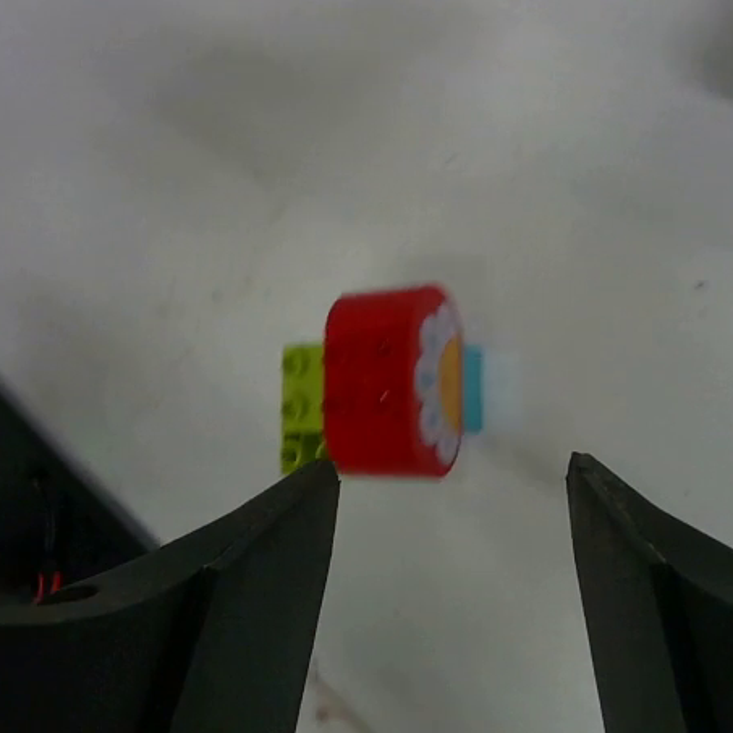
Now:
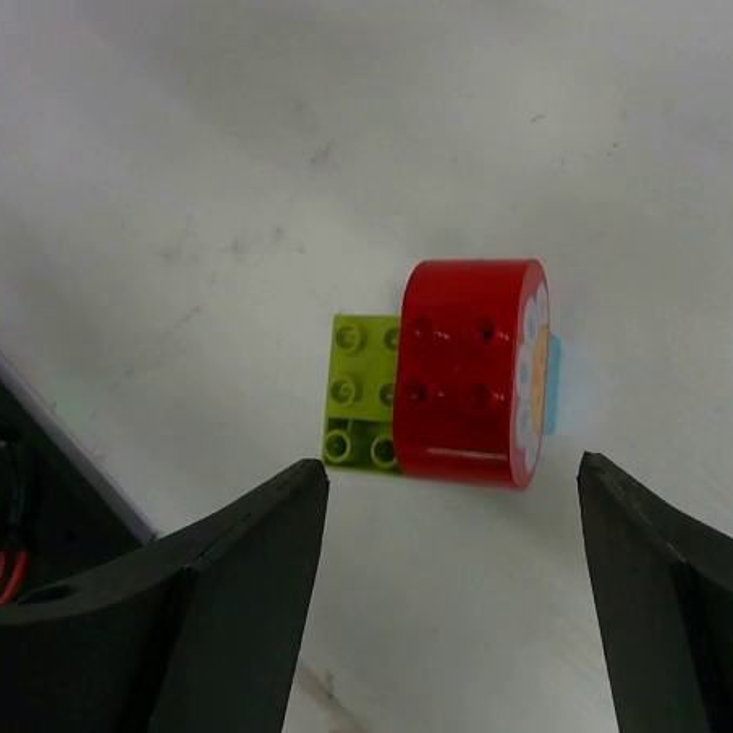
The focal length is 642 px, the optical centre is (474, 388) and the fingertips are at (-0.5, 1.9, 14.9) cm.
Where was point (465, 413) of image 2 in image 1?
[376, 418]
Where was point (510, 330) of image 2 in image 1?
[406, 347]
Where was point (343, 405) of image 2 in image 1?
[294, 420]
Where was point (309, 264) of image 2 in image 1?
[274, 305]
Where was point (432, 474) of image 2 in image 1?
[363, 472]
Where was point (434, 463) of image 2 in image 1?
[361, 462]
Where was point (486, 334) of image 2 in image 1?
[387, 351]
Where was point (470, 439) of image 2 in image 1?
[383, 439]
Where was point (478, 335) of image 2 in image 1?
[381, 353]
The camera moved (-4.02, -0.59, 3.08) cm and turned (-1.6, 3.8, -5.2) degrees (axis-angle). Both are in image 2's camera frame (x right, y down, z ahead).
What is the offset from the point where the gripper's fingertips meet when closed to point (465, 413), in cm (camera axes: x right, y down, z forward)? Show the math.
In image 1: (376, 418)
Lens distortion: small
Corrected for the turn = (376, 418) rotated by (1.6, -3.8, 5.2) degrees = (331, 389)
Disparity in x = 331 - 465 = -134 px
Pixels from centre = 331 - 474 = -143 px
Depth = (focal length * move right - pixels from centre * move ahead) / disparity = (642 * (-4.02) - (-143) * 3.08) / (-134) = (-2580.84 - (-440.44)) / (-134) = -2140.4 / (-134) = 16.0 cm
Right of the camera = (x - centre x) * depth / focal length = (465 - 474) * 16.0 / 642 = -0.2 cm
Down from the camera = (y - centre y) * depth / focal length = (413 - 388) * 16.0 / 642 = 0.6 cm
From the fingertips = (right, down, depth) - fingertips = (-0.2, 0.6, 16.0) - (-0.5, 1.9, 14.9) = (0.3, -1.3, 1.1) cm
Between the fingers? no
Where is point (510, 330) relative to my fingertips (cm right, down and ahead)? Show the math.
In image 1: (406, 347)
Lens distortion: small
Corrected for the turn = (406, 347) rotated by (1.6, -3.8, 5.2) degrees = (367, 321)
Disparity in x = 367 - 510 = -143 px
Pixels from centre = 367 - 474 = -107 px
Depth = (focal length * move right - pixels from centre * move ahead) / disparity = (642 * (-4.02) - (-107) * 3.08) / (-143) = (-2580.84 - (-329.56)) / (-143) = -2251.28 / (-143) = 15.7 cm
Right of the camera = (x - centre x) * depth / focal length = (510 - 474) * 15.7 / 642 = 0.9 cm
Down from the camera = (y - centre y) * depth / focal length = (330 - 388) * 15.7 / 642 = -1.4 cm
From the fingertips = (right, down, depth) - fingertips = (0.9, -1.4, 15.7) - (-0.5, 1.9, 14.9) = (1.4, -3.3, 0.8) cm
Between the fingers? no
